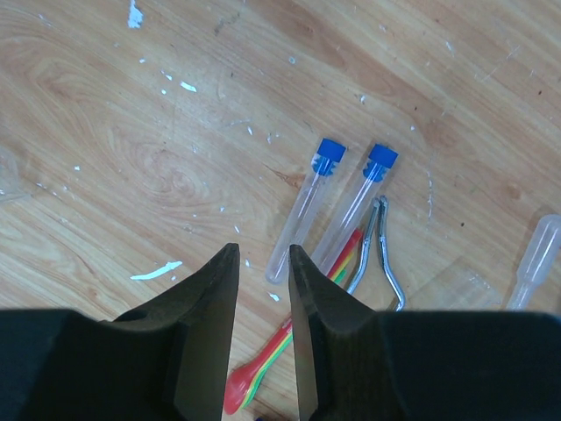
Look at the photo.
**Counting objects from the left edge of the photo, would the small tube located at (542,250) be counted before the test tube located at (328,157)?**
No.

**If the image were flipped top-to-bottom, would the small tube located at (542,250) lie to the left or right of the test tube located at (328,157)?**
Right.

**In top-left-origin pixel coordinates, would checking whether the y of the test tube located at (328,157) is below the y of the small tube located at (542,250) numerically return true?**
Yes.

